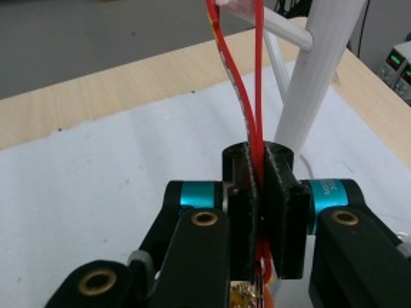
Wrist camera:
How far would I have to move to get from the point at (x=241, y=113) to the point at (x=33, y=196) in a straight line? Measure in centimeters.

18.9 centimeters

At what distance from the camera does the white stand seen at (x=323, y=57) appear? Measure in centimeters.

14.0 centimeters

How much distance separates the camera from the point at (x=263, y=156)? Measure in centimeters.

10.2 centimeters

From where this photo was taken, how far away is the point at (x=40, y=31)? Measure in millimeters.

1378 millimeters

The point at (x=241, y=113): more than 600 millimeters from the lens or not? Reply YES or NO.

NO

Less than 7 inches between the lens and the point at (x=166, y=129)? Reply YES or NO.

NO

